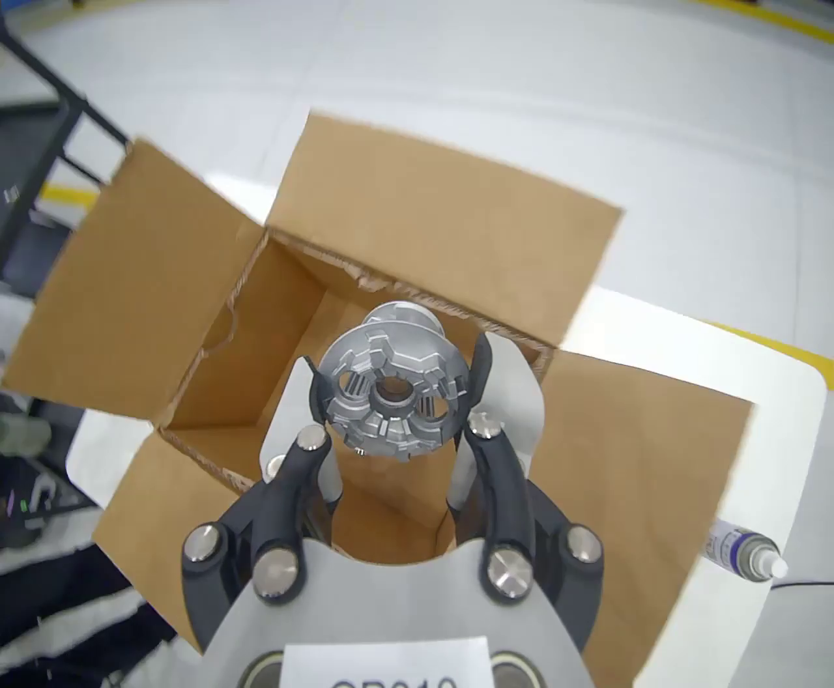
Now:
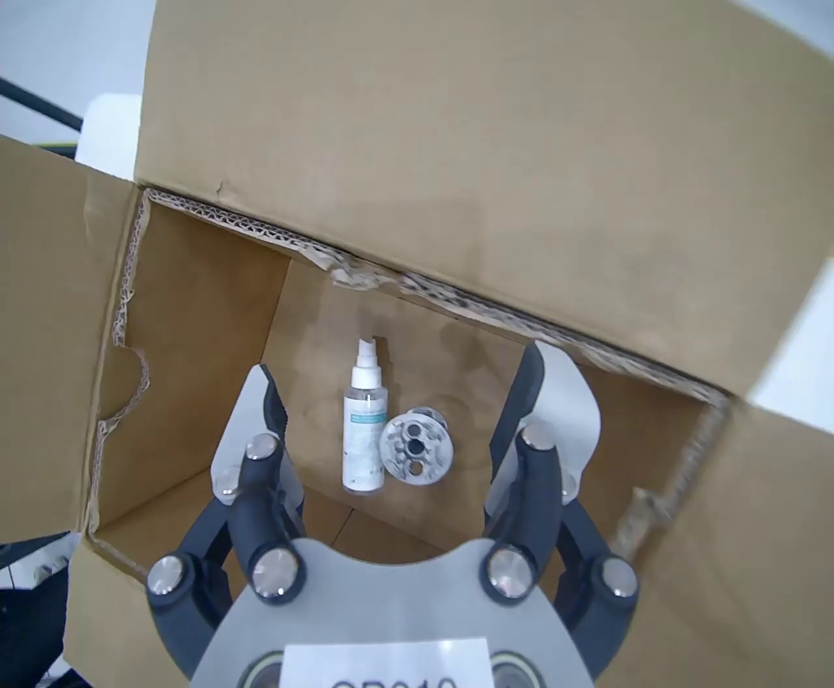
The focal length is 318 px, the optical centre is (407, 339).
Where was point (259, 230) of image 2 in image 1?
[326, 256]
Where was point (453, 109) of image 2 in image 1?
[426, 210]
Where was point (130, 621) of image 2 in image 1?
[174, 489]
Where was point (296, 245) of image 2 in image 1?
[343, 264]
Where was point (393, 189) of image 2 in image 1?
[396, 240]
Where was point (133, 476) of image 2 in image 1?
[200, 399]
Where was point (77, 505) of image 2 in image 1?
[162, 404]
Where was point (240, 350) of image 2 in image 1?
[283, 340]
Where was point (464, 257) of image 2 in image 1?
[425, 272]
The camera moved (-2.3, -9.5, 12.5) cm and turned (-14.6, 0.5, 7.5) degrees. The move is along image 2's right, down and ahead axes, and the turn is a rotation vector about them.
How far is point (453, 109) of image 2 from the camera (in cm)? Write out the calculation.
Same point in image 1: (426, 210)
Lens distortion: too large to triangulate
Depth by eye ≈ 11.5 cm
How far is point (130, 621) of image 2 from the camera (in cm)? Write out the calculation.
Same point in image 1: (174, 489)
Lens distortion: too large to triangulate
Depth by eye ≈ 18.7 cm
